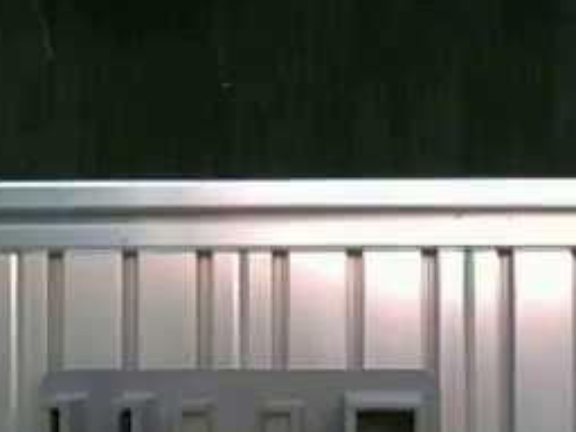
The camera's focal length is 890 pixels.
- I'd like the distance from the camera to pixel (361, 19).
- 1.33m.
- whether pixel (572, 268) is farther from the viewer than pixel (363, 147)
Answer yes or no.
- No.
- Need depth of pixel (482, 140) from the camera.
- 1.29m.
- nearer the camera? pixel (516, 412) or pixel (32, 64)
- Pixel (516, 412).
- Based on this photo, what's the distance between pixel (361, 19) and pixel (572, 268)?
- 0.92m.
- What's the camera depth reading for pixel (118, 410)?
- 0.44m.
